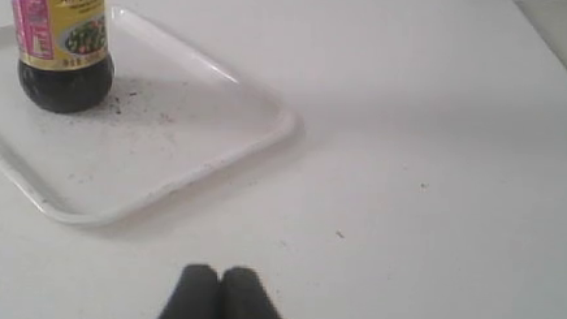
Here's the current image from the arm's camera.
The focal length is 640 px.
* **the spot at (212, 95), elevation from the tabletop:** 0 mm
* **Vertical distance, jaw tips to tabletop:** 155 mm
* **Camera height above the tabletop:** 250 mm
